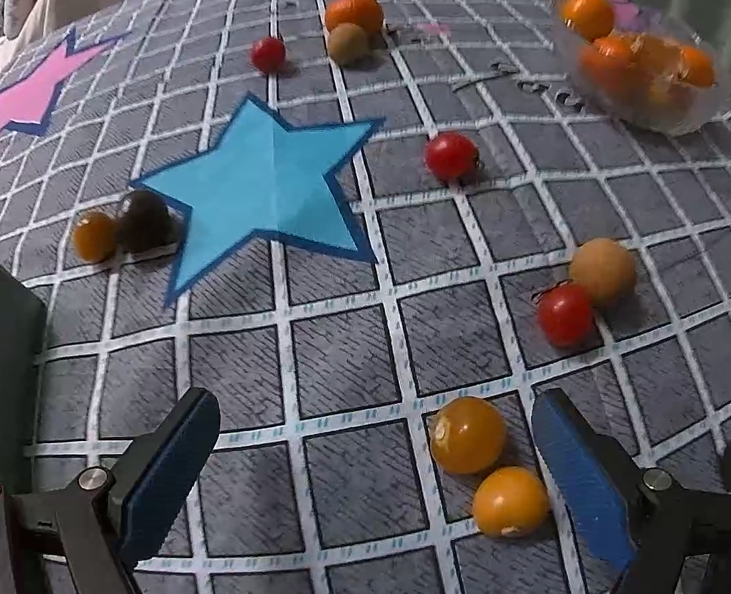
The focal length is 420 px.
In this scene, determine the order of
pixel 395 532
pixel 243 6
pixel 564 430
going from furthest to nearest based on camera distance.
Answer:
pixel 243 6 > pixel 395 532 > pixel 564 430

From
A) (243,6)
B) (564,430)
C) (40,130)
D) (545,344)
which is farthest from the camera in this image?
(243,6)

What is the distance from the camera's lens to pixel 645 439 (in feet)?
0.39

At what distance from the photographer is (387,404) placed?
13.4 centimetres

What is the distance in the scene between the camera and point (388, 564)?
10.9 centimetres

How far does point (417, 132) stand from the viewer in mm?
193

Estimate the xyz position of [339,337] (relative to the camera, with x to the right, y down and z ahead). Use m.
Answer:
(-0.009, 0.014, 0.145)

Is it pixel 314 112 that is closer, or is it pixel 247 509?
pixel 247 509

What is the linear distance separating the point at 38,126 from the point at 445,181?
1.035ft

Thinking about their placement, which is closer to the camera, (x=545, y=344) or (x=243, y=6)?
(x=545, y=344)

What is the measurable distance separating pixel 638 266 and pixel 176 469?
0.18 metres

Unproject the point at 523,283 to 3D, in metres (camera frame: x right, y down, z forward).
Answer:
(0.060, -0.005, 0.151)

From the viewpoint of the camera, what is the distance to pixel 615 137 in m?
0.19

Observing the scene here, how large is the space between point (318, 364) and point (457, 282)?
5.9 centimetres

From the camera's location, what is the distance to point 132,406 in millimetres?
135

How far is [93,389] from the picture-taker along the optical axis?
0.14m

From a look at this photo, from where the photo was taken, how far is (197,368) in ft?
0.47

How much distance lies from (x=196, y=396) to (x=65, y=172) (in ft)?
0.66

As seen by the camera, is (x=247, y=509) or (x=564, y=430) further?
(x=247, y=509)

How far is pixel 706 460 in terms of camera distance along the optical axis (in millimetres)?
111

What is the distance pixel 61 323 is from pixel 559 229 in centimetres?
22.5

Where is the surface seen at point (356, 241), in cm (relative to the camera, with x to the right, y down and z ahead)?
(-0.4, -2.2, 16.4)

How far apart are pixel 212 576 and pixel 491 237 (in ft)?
0.53
